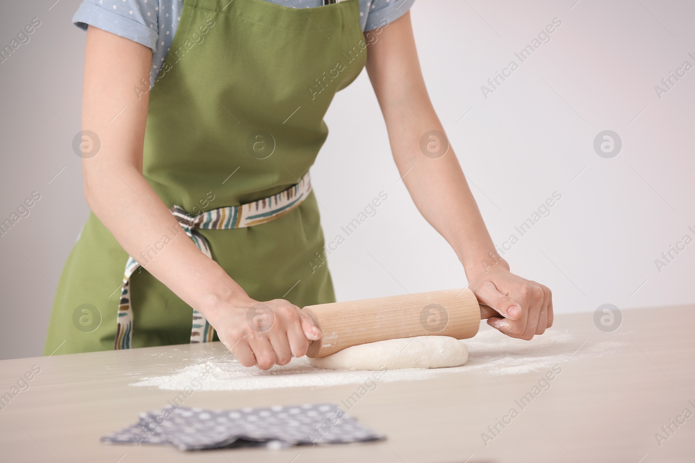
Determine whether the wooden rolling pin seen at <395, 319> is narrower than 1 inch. No
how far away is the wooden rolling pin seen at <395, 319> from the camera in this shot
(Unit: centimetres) Approximately 123.2 centimetres
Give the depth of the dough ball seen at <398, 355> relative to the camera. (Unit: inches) Approximately 45.9 inches
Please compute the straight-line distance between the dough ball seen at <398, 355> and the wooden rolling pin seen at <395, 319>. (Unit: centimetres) Approximately 7.8 centimetres
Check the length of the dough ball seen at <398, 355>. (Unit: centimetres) Approximately 22.4 centimetres
